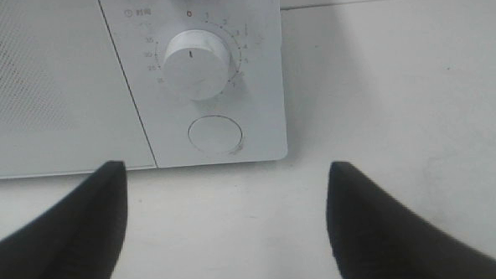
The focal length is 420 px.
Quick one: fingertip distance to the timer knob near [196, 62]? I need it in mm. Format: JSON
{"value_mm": 109}

